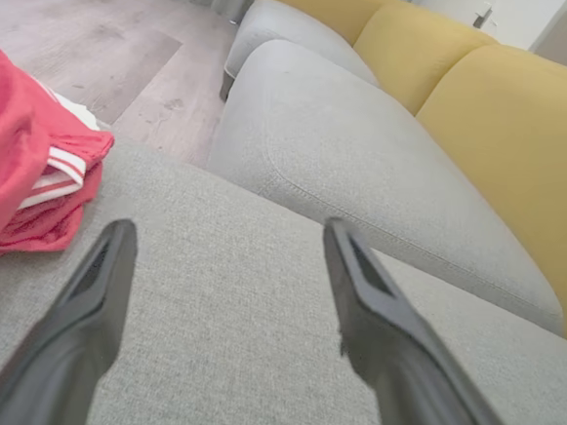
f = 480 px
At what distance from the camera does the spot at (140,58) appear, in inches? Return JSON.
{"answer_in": 68.8}
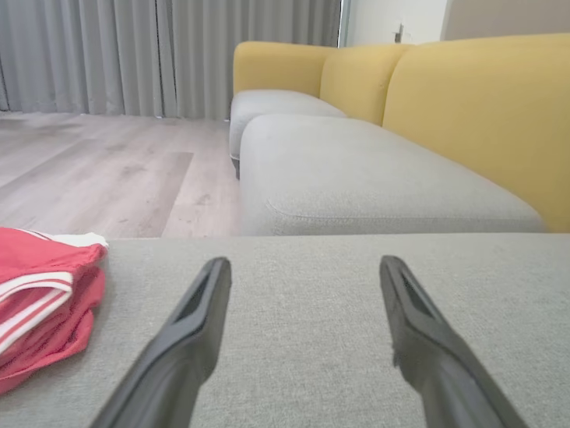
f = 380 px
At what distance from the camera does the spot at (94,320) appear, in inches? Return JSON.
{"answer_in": 10.9}
